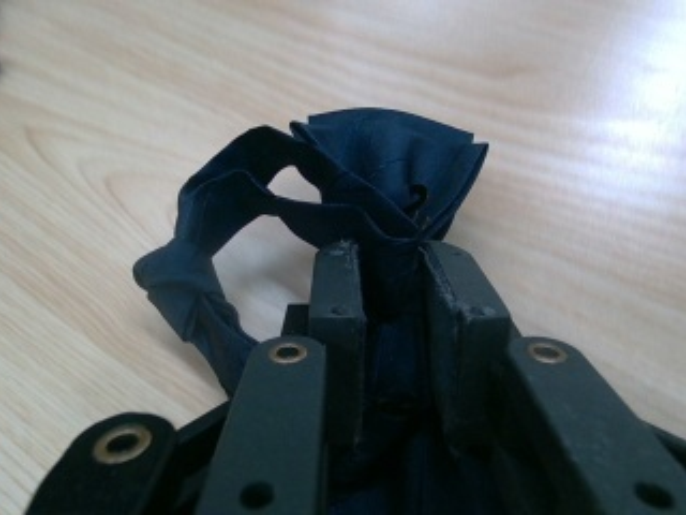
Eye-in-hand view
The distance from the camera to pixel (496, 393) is 0.078 m.
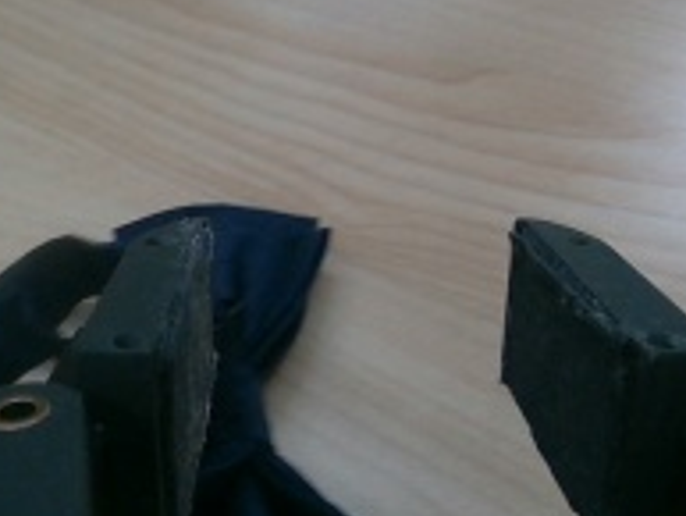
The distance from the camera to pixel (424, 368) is 0.162 m.
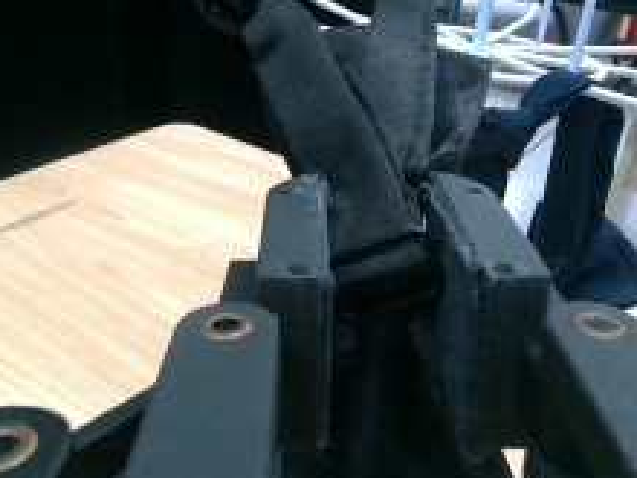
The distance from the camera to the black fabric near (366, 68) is 0.130 m.
